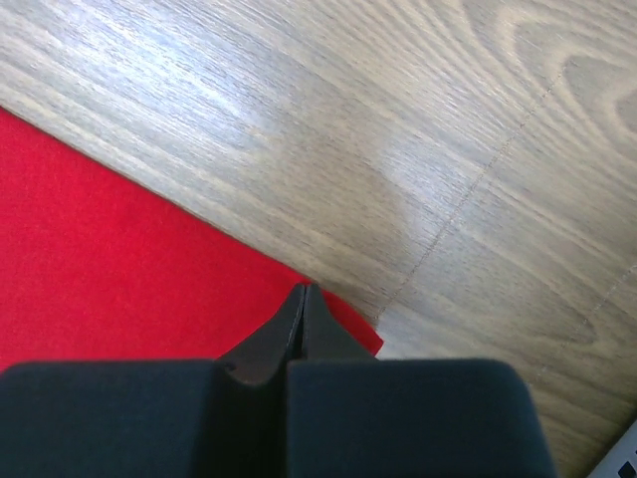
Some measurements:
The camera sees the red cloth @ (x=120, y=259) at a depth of 0.153 m.
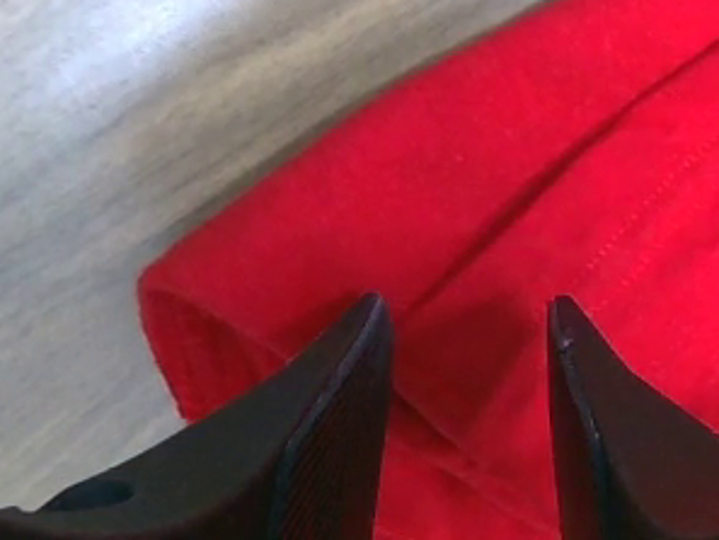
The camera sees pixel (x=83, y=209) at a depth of 0.168 m.
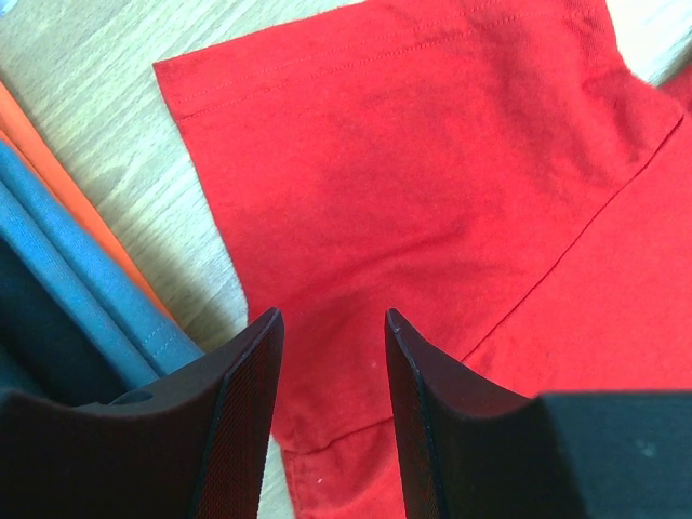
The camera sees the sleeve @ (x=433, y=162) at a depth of 0.169 m.
